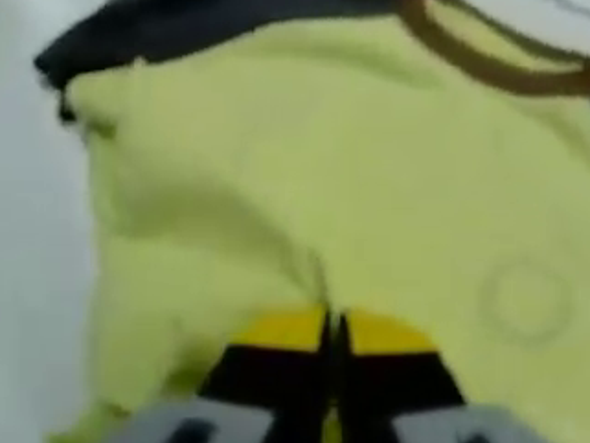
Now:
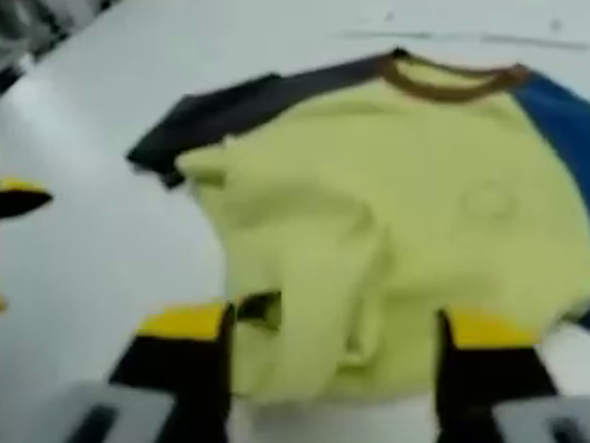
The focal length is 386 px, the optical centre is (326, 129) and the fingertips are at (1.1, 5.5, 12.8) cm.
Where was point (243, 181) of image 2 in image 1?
[141, 143]
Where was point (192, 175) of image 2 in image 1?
[82, 114]
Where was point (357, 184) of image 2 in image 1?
[319, 201]
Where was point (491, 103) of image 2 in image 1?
[560, 109]
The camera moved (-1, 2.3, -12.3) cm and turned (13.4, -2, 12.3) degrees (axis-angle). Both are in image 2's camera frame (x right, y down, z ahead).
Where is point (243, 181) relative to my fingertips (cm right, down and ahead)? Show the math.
In image 1: (141, 143)
Lens distortion: noticeable, but triangulation still works here
Corrected for the turn = (141, 143) rotated by (-13.4, 2, -12.3) degrees = (166, 274)
Parallax in y = 274 − 181 = 93 px
Pixels from centre = 274 − 129 = 145 px
Depth = (focal length × move down − pixels from centre × move ahead) ÷ parallax = (386 × 2.3 − 145 × (-12.3)) ÷ 93 = (887.8 − (-1783.5)) ÷ 93 = 2671.3 ÷ 93 = 28.7 cm
Right of the camera = (x − centre x) × depth ÷ focal length = (243 − 326) × 28.7 ÷ 386 = -6.2 cm
Down from the camera = (y − centre y) × depth ÷ focal length = (181 − 129) × 28.7 ÷ 386 = 3.9 cm
Offset = (right, down, depth) − fingertips = (-6.2, 3.9, 28.7) − (1.1, 5.5, 12.8) = (-7.3, -1.6, 15.9) cm
Would closing now pinch that exact spot? no
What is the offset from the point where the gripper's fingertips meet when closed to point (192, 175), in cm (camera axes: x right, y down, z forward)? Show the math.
In image 1: (82, 114)
Lens distortion: too large to triangulate
Depth ≈ 30.9 cm
Right of the camera ≈ -11.3 cm
Down from the camera ≈ 3.9 cm
Offset = (right, down, depth) − fingertips = (-11.3, 3.9, 30.9) − (1.1, 5.5, 12.8) = (-12.4, -1.6, 18.1) cm
Would closing now pinch that exact spot? no
